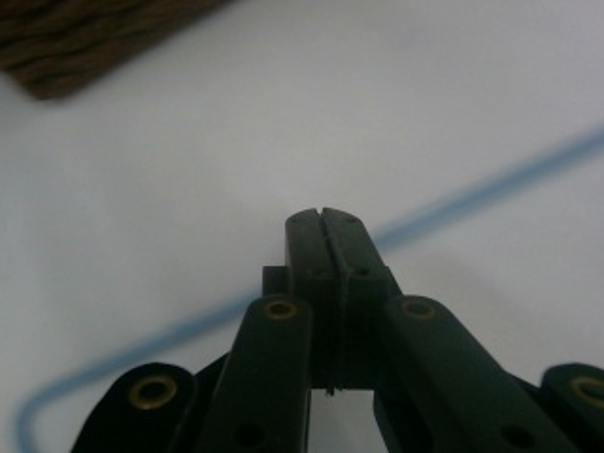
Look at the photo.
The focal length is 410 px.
Distance from the point at (385, 55) to the point at (280, 376)? In cm, please. 12.6 cm
camera-to-point at (23, 116) minus camera-to-point at (514, 280)? In cm, please. 4.0 cm
Estimate the camera's range to the point at (270, 331). In cm, please. 6.3 cm
What's the spatial distance between the point at (514, 280) and the point at (597, 363)? In cm, please. 2.9 cm
distance from camera to the point at (280, 376)? In cm, please. 5.5 cm
How far does the camera sit from the point at (287, 72)? In cm, please. 15.0 cm
distance camera the point at (385, 55)
In cm, please. 14.6 cm
